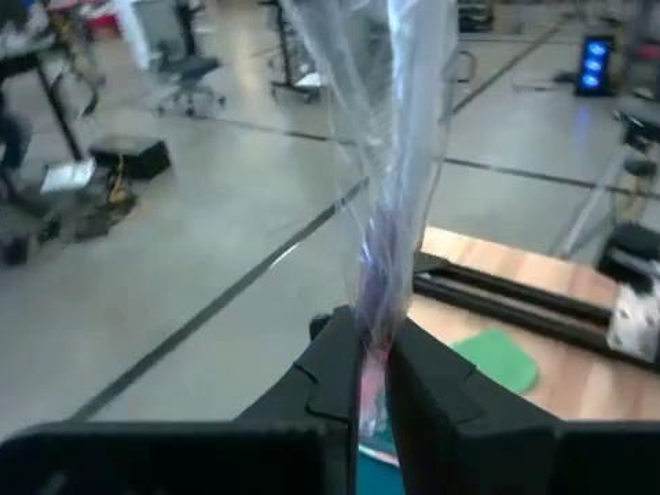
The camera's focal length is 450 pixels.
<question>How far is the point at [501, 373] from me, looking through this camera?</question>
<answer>Roughly 55.3 cm.</answer>
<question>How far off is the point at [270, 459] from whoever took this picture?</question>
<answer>Roughly 3.5 cm.</answer>
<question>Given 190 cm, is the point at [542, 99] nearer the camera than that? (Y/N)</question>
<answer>N.</answer>
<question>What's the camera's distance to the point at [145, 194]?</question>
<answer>Roughly 304.6 cm.</answer>
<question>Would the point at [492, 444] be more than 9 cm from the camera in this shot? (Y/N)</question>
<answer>N.</answer>
